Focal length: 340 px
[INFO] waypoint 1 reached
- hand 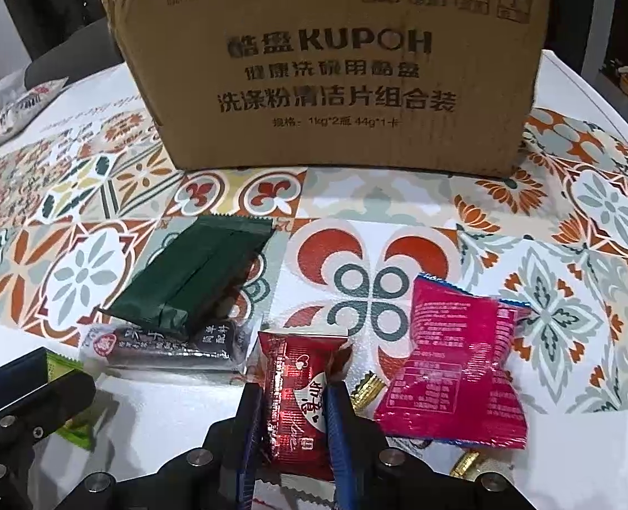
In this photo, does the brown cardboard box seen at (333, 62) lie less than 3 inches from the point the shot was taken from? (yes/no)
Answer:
no
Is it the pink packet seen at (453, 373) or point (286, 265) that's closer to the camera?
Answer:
the pink packet seen at (453, 373)
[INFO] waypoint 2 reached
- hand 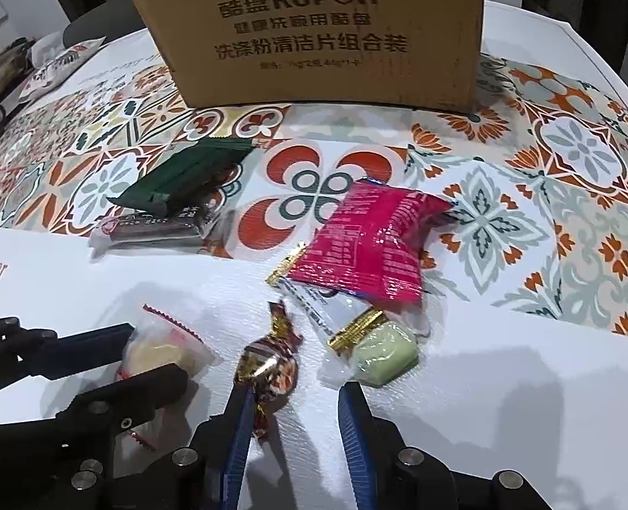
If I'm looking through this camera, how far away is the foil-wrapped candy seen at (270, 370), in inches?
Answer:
5.2 inches
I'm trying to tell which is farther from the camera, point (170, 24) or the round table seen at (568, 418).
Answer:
point (170, 24)
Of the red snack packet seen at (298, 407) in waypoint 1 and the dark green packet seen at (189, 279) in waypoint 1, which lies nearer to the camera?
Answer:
the red snack packet
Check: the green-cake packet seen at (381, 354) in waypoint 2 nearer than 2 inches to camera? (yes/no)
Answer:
no
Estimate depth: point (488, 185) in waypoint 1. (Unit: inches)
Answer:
7.9 inches
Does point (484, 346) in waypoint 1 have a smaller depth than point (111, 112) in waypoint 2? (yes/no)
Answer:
yes
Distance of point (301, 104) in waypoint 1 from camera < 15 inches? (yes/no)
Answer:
yes
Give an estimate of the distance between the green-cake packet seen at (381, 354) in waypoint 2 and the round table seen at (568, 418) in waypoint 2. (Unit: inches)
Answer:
3.7 inches
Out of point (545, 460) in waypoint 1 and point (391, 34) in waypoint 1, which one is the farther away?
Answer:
point (391, 34) in waypoint 1
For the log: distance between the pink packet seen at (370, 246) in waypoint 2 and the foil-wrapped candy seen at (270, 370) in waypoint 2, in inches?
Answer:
2.5 inches
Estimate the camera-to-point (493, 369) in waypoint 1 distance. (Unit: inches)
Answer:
4.0 inches
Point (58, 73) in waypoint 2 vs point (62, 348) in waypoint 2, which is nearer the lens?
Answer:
point (62, 348) in waypoint 2
